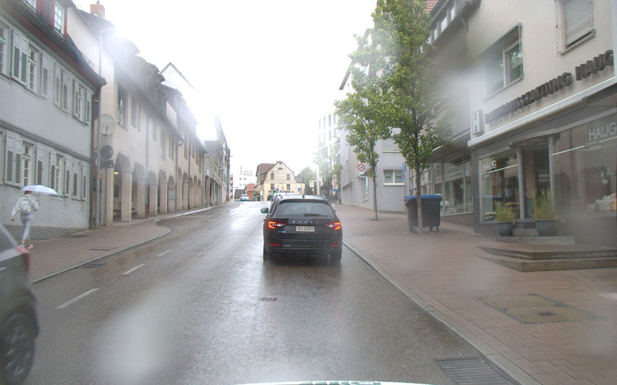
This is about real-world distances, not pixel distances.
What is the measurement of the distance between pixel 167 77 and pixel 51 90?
45278 millimetres

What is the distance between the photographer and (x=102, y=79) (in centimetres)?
2480

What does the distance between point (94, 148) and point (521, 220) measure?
1651 centimetres

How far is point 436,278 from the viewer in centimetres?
919

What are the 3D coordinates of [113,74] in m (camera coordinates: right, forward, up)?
(-9.62, 24.97, 5.29)

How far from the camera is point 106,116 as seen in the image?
79.5 ft

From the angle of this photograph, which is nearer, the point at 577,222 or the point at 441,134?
the point at 577,222

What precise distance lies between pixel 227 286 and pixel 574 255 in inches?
272

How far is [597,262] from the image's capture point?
999 centimetres

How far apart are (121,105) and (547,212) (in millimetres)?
21313

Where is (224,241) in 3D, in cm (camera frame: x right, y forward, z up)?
(-285, 1654, -159)

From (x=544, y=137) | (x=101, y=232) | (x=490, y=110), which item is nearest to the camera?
(x=544, y=137)

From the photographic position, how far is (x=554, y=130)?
516 inches

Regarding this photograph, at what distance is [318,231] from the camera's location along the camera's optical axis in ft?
34.9

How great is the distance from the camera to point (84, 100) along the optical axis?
20.7 metres

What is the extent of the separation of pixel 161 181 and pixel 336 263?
99.1 feet

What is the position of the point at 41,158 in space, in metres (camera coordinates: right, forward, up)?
(-8.77, 16.75, 0.94)

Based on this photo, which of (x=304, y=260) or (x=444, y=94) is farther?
(x=444, y=94)

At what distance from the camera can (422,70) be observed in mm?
19168

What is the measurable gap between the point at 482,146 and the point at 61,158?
14809mm

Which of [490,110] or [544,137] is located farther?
[490,110]

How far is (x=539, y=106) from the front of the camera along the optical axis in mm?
14055

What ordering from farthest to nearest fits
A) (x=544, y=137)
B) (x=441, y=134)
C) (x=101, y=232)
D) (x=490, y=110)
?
(x=101, y=232) → (x=441, y=134) → (x=490, y=110) → (x=544, y=137)
